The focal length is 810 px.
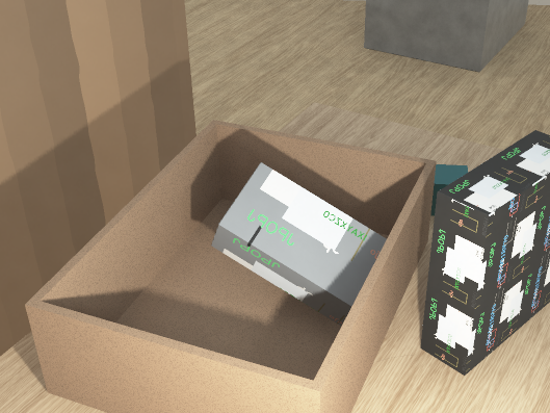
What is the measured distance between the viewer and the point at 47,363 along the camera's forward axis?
0.81 metres

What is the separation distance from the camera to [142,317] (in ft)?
3.04

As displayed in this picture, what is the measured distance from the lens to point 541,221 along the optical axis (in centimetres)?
81.9

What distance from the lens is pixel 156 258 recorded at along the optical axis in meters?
0.98

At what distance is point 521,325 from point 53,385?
1.670 ft

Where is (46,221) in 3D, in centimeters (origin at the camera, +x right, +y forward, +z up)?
(-36.3, 128.4, -2.3)

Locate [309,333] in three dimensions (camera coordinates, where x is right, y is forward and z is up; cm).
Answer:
(3.8, 89.8, -14.1)

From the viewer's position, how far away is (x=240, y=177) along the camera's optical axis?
1095 millimetres

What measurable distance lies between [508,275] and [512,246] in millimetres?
39

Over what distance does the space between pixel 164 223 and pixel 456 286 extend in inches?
14.55

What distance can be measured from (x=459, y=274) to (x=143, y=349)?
1.016 ft

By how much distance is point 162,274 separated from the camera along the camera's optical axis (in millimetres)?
992

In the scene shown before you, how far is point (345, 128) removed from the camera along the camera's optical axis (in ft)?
4.25

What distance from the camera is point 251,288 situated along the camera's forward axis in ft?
3.16

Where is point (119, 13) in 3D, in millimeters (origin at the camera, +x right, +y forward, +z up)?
(-249, 1296, 309)

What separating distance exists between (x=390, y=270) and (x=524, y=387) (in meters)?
0.18

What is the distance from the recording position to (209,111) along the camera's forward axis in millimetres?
2665
